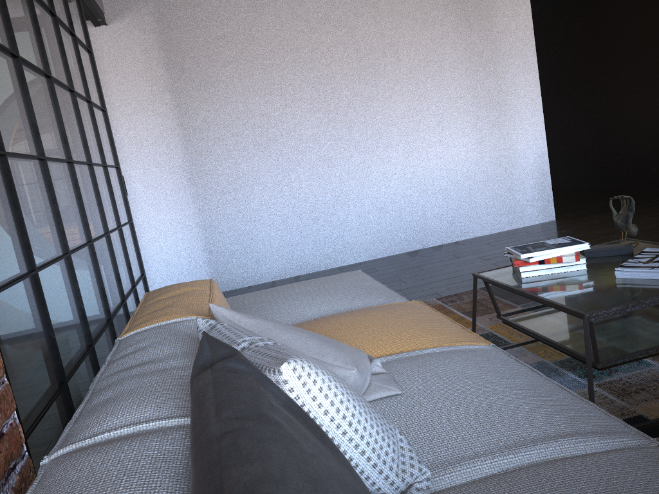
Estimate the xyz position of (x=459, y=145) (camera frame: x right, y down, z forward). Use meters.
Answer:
(1.23, -0.99, 5.38)

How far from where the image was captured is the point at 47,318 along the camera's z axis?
1828mm

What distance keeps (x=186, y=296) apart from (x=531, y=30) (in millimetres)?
4785

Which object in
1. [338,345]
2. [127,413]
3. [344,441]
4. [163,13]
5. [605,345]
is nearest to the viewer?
[344,441]

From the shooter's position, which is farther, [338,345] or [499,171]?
[499,171]

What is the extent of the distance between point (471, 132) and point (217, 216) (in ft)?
8.17

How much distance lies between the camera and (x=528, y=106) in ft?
17.9

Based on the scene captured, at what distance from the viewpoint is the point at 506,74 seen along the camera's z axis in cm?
538

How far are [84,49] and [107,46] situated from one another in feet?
4.04

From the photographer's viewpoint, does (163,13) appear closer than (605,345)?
No

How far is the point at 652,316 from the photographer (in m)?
2.17

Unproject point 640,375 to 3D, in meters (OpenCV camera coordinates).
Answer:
(1.15, 0.46, 2.11)

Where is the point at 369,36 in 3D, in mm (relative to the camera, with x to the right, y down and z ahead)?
(352, -1909, 5080)

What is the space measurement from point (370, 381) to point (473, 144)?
4412mm

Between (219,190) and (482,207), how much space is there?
2498 millimetres

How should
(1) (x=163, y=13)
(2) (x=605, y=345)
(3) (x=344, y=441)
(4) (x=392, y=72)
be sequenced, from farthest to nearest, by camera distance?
(4) (x=392, y=72) > (1) (x=163, y=13) > (2) (x=605, y=345) > (3) (x=344, y=441)

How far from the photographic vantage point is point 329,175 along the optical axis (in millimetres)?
5167

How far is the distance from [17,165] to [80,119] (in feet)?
3.91

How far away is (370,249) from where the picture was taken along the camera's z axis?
533 centimetres

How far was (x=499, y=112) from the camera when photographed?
17.8 feet

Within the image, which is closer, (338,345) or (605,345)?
(338,345)

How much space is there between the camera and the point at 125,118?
188 inches

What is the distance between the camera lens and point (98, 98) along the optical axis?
12.0 ft
